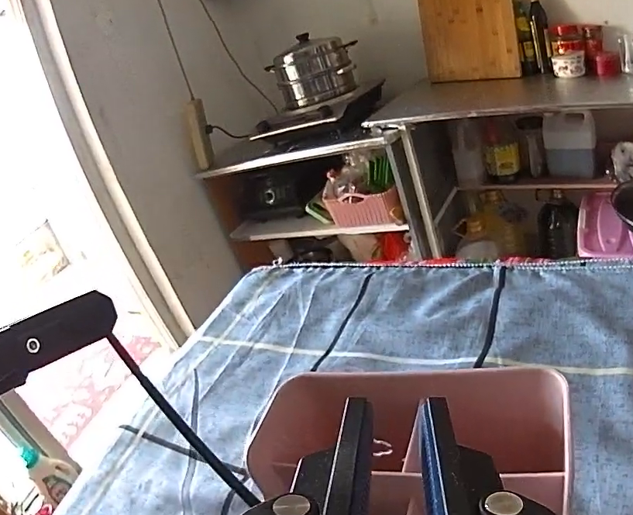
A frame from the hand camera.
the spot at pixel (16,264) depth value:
3.49 metres
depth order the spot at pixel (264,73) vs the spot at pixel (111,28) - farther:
The spot at pixel (264,73)
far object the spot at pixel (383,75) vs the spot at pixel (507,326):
The spot at pixel (383,75)
